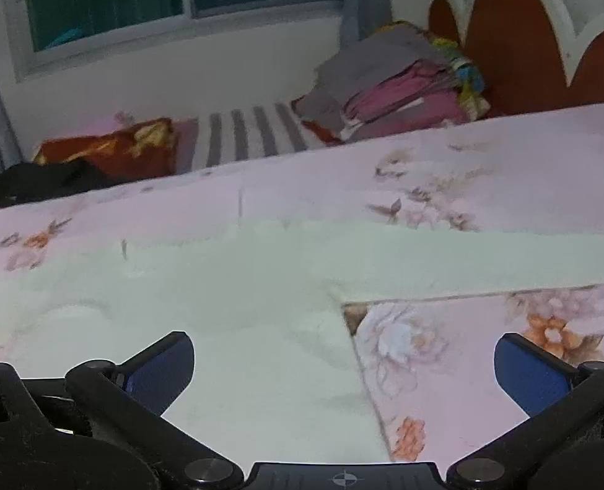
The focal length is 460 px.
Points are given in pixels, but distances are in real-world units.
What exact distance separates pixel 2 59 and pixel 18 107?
0.27 metres

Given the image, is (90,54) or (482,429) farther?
(90,54)

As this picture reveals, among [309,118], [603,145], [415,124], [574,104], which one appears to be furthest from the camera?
[309,118]

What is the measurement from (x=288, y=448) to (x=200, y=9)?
2.10m

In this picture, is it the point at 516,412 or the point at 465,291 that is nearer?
the point at 516,412

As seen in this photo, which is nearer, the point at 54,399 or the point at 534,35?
the point at 54,399

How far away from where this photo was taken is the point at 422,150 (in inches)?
29.69

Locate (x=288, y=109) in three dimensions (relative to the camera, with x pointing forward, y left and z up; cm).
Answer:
(200.5, 6.3, 60.3)

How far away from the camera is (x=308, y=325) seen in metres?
0.44

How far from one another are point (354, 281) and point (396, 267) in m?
0.05

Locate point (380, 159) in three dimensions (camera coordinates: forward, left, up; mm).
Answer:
(740, -128, 141)

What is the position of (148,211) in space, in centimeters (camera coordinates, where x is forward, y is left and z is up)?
(67.9, 23.5, 4.9)

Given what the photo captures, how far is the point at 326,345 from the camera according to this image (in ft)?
1.35

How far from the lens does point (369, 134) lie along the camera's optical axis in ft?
5.05

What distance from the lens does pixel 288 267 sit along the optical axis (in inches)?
20.50

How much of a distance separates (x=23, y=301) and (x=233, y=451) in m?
0.36

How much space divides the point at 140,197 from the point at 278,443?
1.700ft

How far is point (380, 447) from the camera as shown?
0.31 metres

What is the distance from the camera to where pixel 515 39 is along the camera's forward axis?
138.2cm

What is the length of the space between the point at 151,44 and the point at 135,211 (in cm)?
159.2

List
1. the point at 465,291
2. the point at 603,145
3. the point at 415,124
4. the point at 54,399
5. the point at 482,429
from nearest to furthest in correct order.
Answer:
the point at 54,399 < the point at 482,429 < the point at 465,291 < the point at 603,145 < the point at 415,124

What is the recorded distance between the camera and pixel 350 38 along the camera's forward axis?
2023 millimetres

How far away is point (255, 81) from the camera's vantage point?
2.10 m
